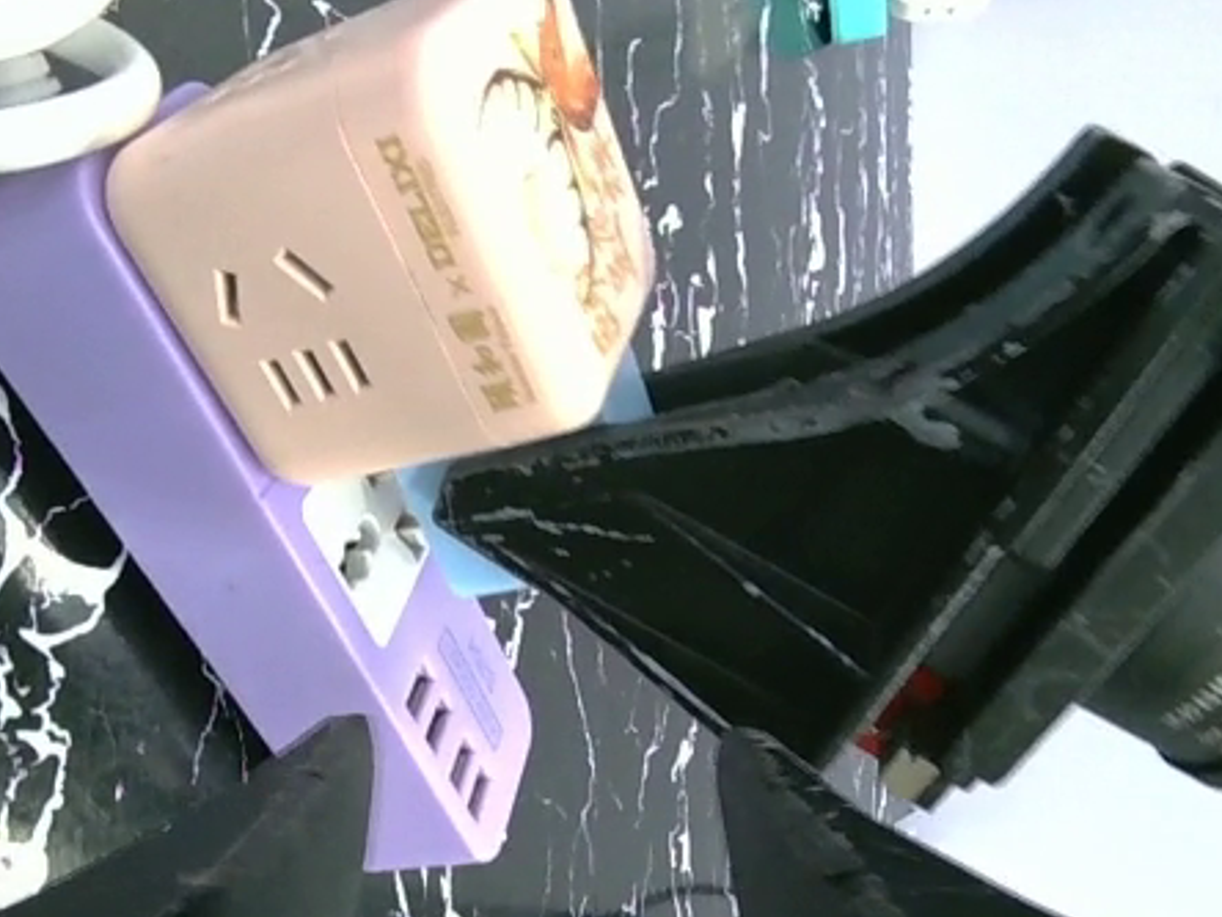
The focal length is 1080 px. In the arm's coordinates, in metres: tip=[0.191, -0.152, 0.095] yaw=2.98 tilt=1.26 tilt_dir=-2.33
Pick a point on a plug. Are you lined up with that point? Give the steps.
Plug: pixel (386, 235)
Spot straight below the gripper: (106, 720)
Gap right in the image ≈ -0.023 m, ignoring height (the point only appears right of the landing spot because of the viewpoint)
Gap up in the image ≈ 0.066 m
Image right, in the arm's axes = (cos(yaw), sin(yaw)) = (cos(2.98), sin(2.98)) = (-0.987, 0.161)
Image up, in the arm's axes = (-sin(yaw), cos(yaw)) = (-0.161, -0.987)
Move = gap right × image right + gap up × image up = -0.023 × (-0.987, 0.161) + 0.066 × (-0.161, -0.987) = (0.012, -0.069) m
Target = tip + move = (0.191, -0.152) + (0.012, -0.069) = (0.203, -0.221) m
Length of the move = √(0.012² + (-0.069)²) = 0.070 m
Lined up (within 0.02 m)? 0.070 ≥ 0.02, so no
